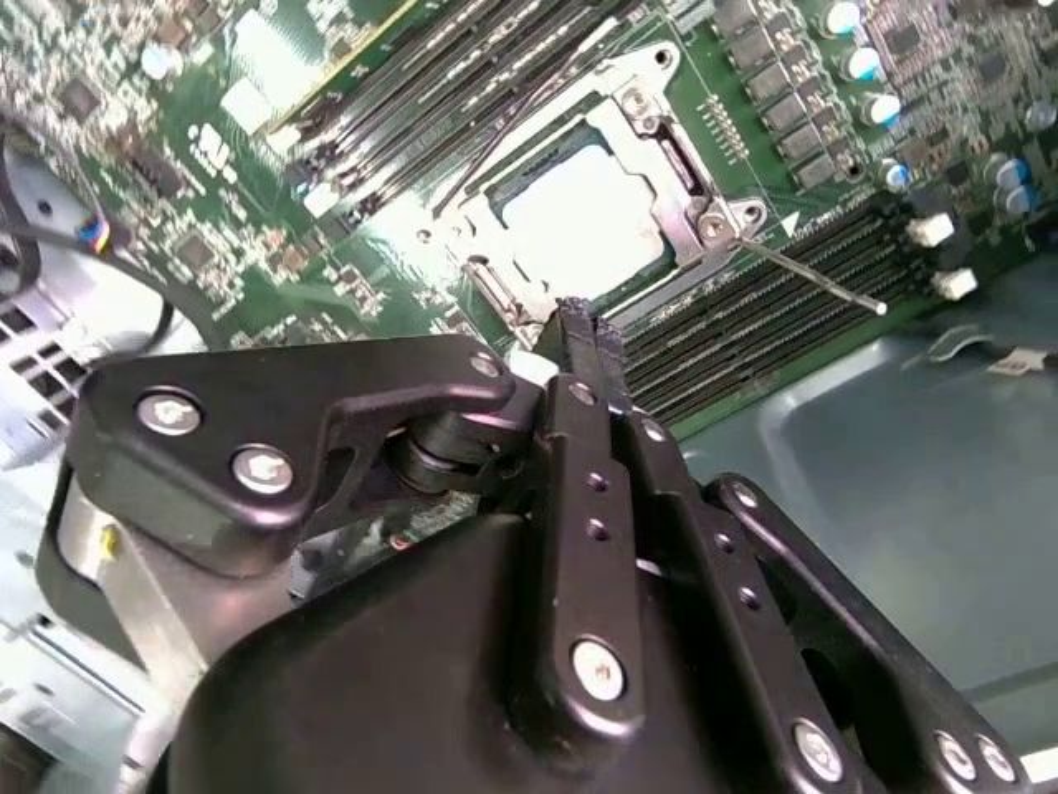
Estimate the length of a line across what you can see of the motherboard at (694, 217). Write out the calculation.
Physical size: about 31.6 cm
Endpoints: (85, 217), (1034, 217)
Apparent size = 1034 - 85 = 949 px
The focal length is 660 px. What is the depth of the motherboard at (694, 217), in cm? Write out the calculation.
Depth = focal length * physical size / apparent size = 660 * 31.6 / 949 = 22.0 cm
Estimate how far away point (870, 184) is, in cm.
20.4
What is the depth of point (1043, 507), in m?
0.15
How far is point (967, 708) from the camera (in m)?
0.09
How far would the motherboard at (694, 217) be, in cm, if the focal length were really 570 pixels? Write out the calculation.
Depth = focal length * physical size / apparent size = 570 * 31.6 / 949 = 19.0 cm
